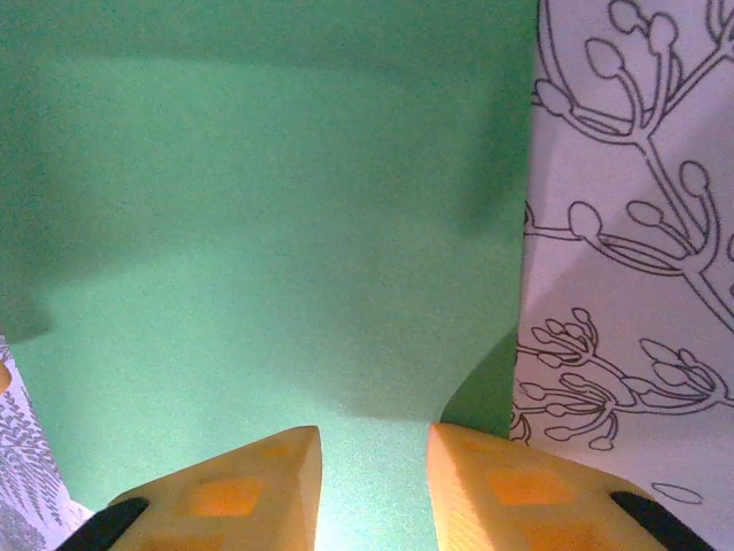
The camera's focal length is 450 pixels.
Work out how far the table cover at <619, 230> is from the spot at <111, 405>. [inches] About 6.5 inches, straight-line.
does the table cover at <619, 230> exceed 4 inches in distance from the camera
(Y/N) N
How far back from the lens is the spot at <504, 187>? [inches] Looks like 2.7 inches.
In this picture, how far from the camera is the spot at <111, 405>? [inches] That's 6.1 inches.
